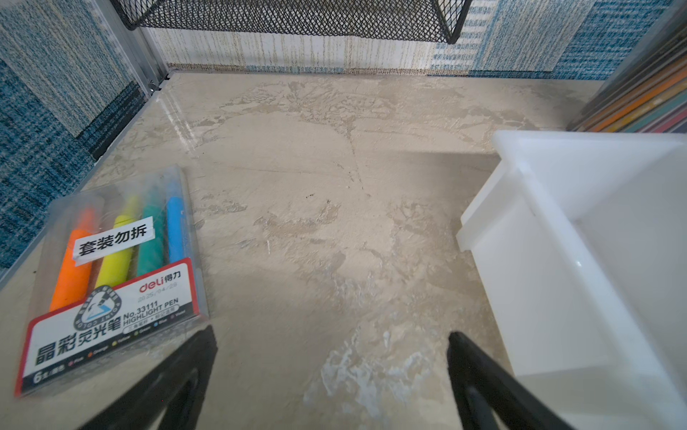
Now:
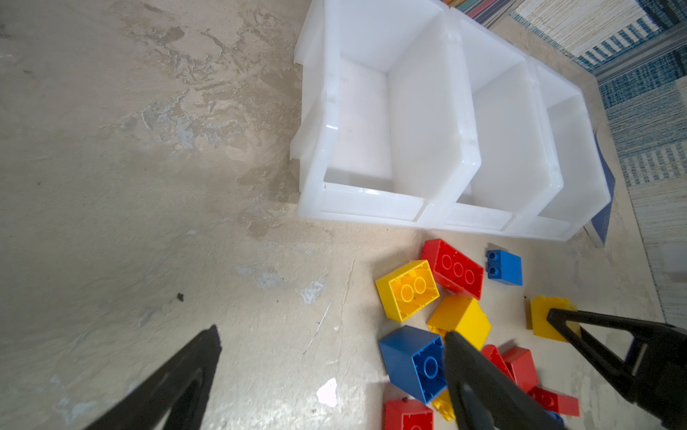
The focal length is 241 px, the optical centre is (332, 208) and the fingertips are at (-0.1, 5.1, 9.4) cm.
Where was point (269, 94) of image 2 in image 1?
[444, 300]
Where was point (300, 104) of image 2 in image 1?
[487, 303]
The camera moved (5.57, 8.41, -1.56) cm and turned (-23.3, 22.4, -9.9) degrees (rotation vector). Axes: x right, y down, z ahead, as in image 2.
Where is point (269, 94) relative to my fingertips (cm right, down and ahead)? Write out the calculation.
Match in image 1: (444, 300)
Lens distortion: small, but non-square pixels can throw off triangulation
Estimated depth ≈ 21.1 cm
Right of the camera ≈ -5.5 cm
Down from the camera ≈ -9.3 cm
Offset = (right, down, depth) − fingertips = (-5.5, -9.3, 21.1) − (-0.1, 5.1, 9.4) = (-5.4, -14.4, 11.7) cm
Between the fingers? no
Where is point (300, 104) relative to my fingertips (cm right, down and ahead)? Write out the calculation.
Match in image 1: (487, 303)
Lens distortion: small, but non-square pixels can throw off triangulation
Estimated depth ≈ 22.2 cm
Right of the camera ≈ -2.9 cm
Down from the camera ≈ -8.9 cm
Offset = (right, down, depth) − fingertips = (-2.9, -8.9, 22.2) − (-0.1, 5.1, 9.4) = (-2.8, -14.0, 12.8) cm
Between the fingers? no
